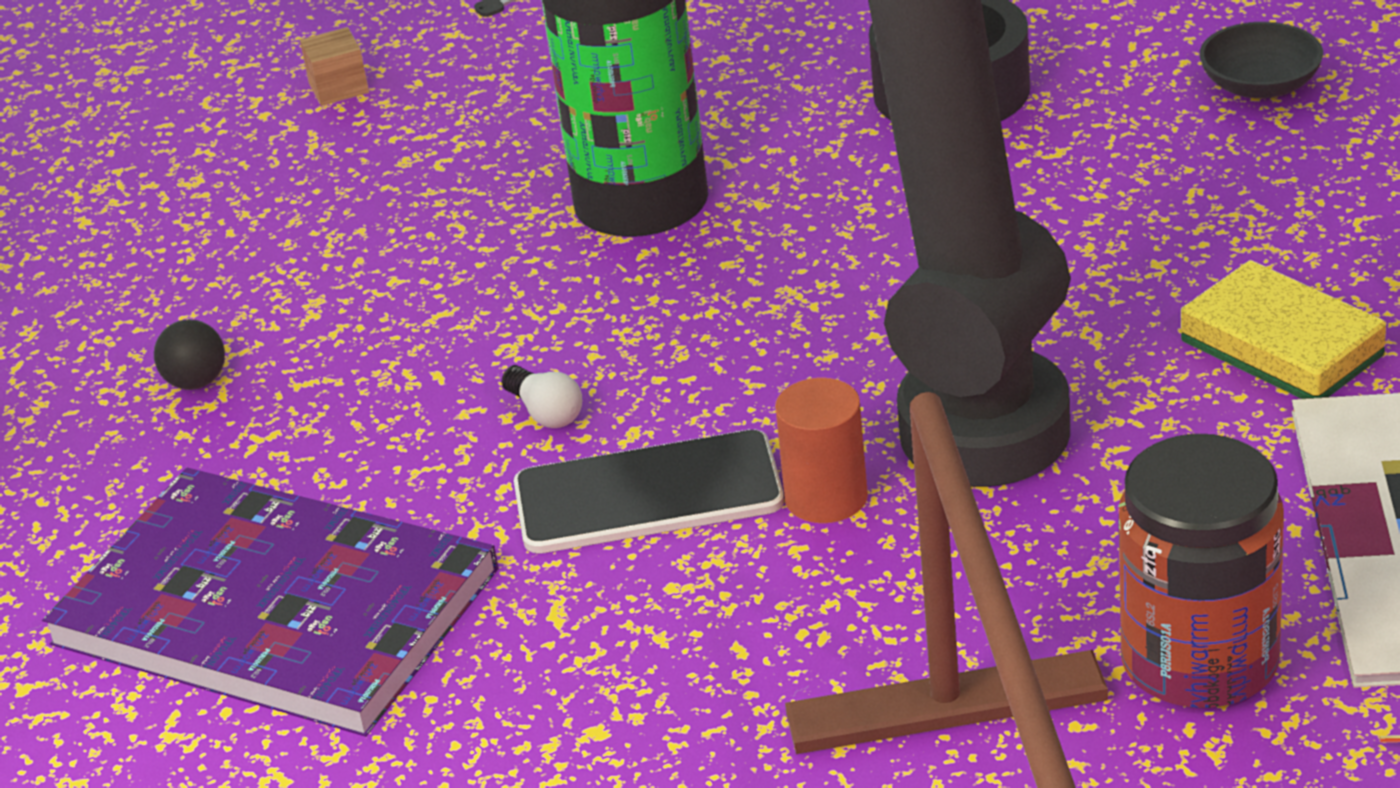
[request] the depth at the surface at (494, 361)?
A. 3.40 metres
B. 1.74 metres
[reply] B.
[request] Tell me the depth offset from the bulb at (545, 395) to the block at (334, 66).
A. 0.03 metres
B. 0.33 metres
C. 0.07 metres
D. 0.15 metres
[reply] B.
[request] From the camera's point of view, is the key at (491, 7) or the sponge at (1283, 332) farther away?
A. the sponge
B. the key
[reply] B.
